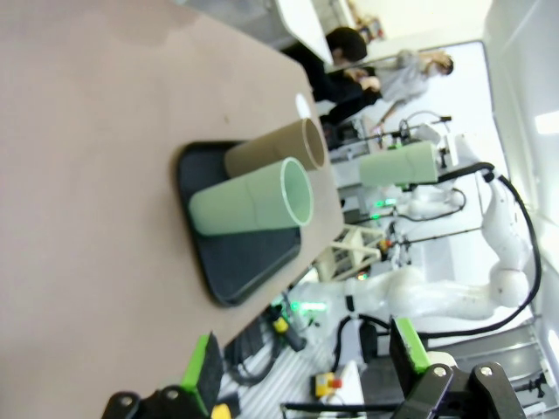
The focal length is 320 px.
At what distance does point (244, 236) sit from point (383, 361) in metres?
3.774

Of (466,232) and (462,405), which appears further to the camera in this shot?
(466,232)

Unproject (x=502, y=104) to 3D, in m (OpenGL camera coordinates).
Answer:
(2.394, 1.201, -2.714)

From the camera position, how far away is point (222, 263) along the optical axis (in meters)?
0.487

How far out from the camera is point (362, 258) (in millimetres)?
2061

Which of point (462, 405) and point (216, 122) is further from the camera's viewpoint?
point (216, 122)

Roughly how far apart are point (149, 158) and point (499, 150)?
11.800ft

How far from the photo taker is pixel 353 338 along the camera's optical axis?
2.220 m

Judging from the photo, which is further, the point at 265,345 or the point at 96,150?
the point at 265,345

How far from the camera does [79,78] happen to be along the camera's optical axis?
11.84 inches

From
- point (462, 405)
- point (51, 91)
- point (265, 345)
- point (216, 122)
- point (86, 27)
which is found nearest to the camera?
point (462, 405)

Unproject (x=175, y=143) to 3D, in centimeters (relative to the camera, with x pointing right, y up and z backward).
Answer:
(-15.5, 10.5, -44.1)

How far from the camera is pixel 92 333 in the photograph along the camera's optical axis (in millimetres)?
275

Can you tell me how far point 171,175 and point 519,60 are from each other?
333.7 centimetres

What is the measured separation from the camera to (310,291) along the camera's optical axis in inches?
39.81

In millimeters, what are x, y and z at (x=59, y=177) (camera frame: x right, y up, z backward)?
(-230, 39, -273)

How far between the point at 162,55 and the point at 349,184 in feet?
8.740

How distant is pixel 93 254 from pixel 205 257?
0.181 meters

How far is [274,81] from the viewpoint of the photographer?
0.798m

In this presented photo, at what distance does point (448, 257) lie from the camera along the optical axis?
256.2 cm

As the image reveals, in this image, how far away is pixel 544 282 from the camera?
2.642 metres

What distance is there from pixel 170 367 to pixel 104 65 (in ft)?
1.296

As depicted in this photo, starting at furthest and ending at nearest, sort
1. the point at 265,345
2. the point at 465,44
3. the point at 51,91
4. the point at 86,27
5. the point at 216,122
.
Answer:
the point at 465,44
the point at 265,345
the point at 216,122
the point at 86,27
the point at 51,91
